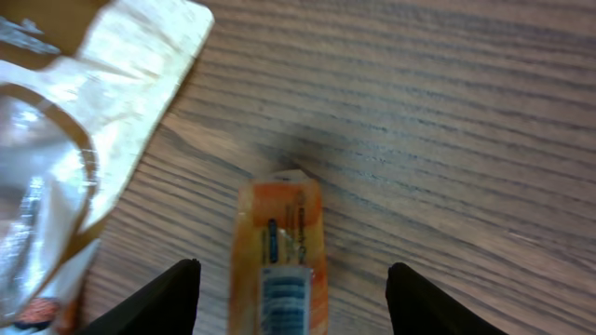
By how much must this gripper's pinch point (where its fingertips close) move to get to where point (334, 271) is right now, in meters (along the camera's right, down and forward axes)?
(0.018, 0.014, 0.044)

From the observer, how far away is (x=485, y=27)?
5.48 inches

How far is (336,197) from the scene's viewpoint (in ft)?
0.458

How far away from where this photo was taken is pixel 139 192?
145 millimetres

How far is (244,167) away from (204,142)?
0.023 metres

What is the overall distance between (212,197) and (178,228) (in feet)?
0.073

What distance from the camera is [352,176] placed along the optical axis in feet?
0.458

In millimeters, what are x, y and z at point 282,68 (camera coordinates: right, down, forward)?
(-6, -46, 143)

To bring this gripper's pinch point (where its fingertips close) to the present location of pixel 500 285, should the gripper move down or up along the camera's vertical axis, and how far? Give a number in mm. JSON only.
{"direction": "down", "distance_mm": 19}

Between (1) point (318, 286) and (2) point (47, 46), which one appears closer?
(1) point (318, 286)

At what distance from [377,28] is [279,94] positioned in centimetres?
5.6

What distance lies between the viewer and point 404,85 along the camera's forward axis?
5.51 inches

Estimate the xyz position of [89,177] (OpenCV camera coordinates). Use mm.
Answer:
(-93, 5, 135)

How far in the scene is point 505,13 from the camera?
0.456 ft

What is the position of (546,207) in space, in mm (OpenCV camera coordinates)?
(113, 19, 134)

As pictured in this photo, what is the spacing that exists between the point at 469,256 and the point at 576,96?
0.087 m

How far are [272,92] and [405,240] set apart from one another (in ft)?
0.303

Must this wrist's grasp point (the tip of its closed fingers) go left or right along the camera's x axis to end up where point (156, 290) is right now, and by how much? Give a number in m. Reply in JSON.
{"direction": "left", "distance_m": 0.033}

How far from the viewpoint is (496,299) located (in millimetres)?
134

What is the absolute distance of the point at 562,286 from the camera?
13.3 centimetres

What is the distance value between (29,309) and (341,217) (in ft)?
0.448

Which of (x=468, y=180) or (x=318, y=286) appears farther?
(x=468, y=180)

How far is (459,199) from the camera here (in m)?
0.137

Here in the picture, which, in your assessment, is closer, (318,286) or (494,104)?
(318,286)

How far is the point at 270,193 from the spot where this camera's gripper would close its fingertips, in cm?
2.7
